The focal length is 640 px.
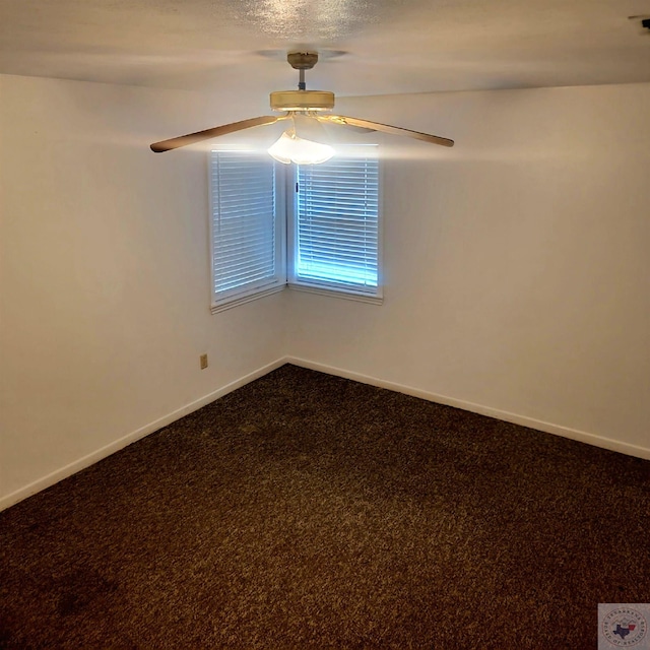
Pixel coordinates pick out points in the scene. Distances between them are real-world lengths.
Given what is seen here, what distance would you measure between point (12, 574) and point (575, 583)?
2536 mm

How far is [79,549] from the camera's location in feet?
10.1

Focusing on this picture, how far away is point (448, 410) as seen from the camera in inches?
181

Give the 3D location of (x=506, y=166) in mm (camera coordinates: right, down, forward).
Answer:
(1157, -1014, 4070)

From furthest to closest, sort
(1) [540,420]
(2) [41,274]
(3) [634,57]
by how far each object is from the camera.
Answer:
1. (1) [540,420]
2. (2) [41,274]
3. (3) [634,57]

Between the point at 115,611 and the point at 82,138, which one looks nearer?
the point at 115,611

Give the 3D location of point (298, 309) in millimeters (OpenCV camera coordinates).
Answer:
(-226, -132, 5355)

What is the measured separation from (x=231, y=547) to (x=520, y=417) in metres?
2.26

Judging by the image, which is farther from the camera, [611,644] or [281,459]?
[281,459]

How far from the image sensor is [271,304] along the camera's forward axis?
5.25m

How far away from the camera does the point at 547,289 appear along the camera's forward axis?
408 centimetres

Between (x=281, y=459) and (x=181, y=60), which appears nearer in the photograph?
(x=181, y=60)

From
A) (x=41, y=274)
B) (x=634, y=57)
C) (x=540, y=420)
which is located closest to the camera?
(x=634, y=57)

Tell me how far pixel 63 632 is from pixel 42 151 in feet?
7.51

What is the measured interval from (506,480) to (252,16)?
9.51 ft

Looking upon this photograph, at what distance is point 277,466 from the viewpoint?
384cm

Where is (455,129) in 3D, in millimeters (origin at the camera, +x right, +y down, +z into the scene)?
(860, -1288, 4203)

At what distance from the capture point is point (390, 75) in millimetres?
3088

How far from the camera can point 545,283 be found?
408 centimetres

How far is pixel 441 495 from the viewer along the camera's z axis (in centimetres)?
354

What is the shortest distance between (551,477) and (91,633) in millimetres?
2556

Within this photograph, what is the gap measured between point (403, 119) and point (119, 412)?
2714 millimetres

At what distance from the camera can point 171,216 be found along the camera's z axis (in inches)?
163
